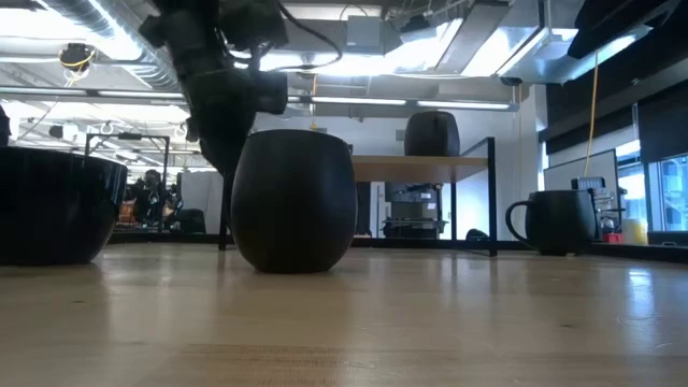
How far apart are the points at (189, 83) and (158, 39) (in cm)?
15.8
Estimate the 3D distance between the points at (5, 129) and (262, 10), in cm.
32.9
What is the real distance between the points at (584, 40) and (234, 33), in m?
0.326
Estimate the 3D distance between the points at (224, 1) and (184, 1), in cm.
5.3
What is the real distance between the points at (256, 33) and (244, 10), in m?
0.025
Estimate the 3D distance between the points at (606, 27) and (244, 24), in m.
0.329
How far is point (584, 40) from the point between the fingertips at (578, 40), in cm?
1.9
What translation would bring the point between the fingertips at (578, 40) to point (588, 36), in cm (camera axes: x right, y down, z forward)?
1.5, -0.8, 1.2
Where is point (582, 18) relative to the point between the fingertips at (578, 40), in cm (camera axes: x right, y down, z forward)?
-1.0, -0.6, -1.9
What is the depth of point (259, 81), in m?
0.385
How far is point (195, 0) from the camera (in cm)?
40.4
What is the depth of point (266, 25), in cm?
38.4
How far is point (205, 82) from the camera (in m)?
0.297
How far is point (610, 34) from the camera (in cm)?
25.8
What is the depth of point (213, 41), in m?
0.381
